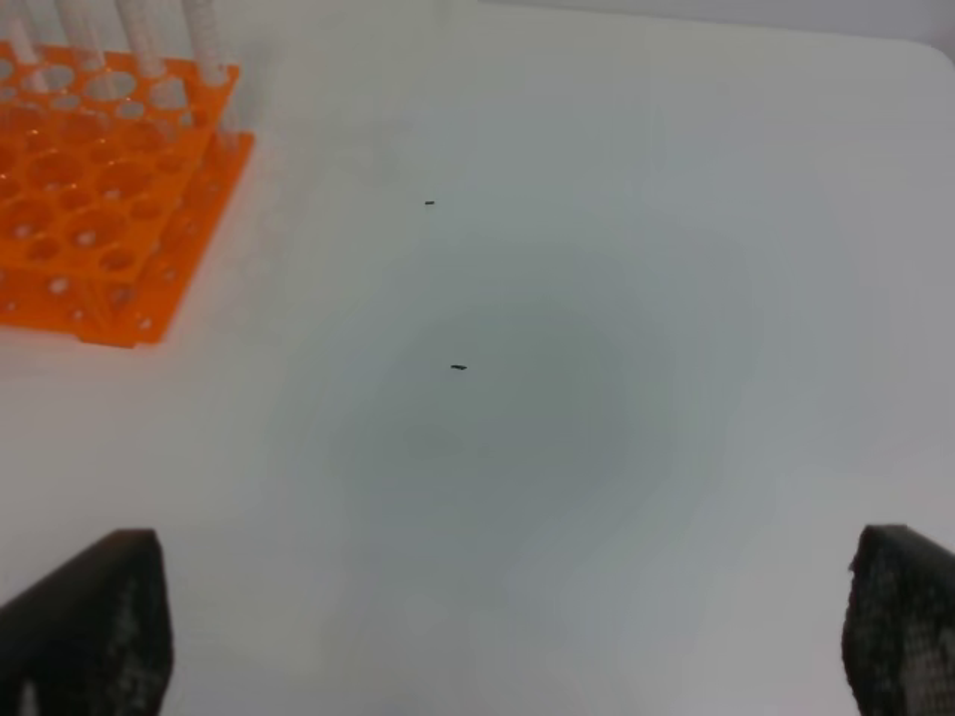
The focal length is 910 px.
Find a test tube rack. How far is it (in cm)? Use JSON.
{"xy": [117, 185], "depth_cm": 47.1}
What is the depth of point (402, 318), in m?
0.487
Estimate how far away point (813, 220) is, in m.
0.541
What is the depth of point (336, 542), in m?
0.404
